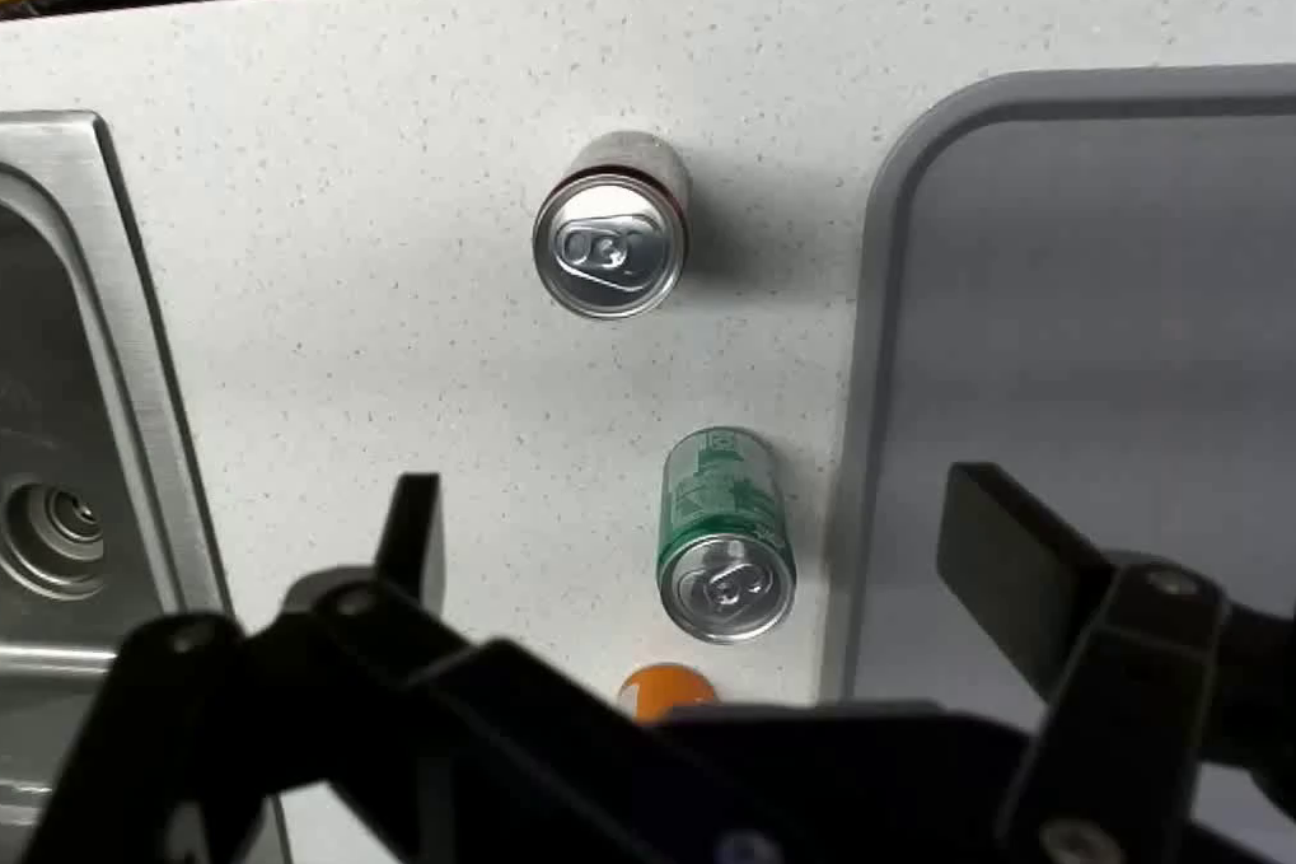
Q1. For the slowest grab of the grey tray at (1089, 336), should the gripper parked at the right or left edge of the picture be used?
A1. left

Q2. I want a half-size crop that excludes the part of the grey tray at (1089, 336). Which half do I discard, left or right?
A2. right

